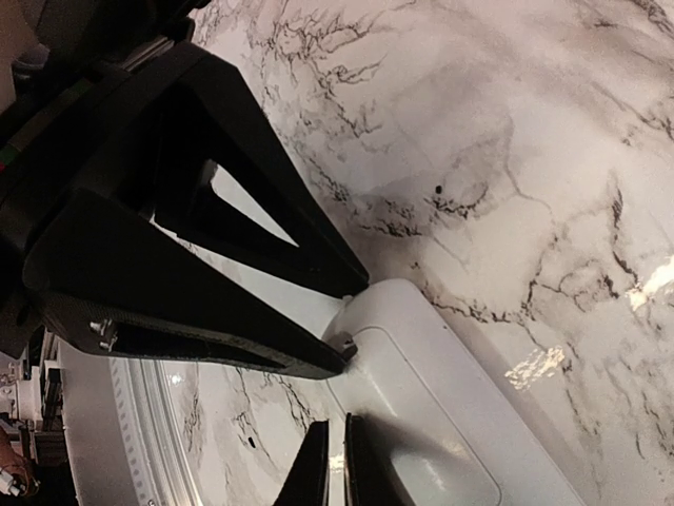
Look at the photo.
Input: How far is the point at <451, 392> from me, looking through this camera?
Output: The point at <451, 392> sits about 83 millimetres away.
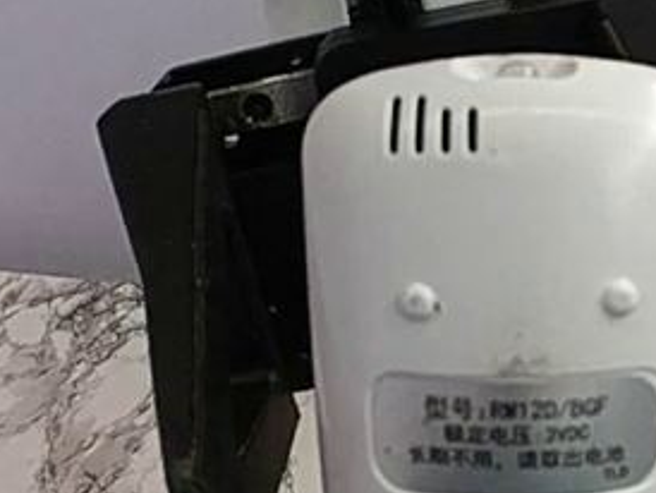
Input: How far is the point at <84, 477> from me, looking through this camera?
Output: The point at <84, 477> sits about 512 millimetres away.
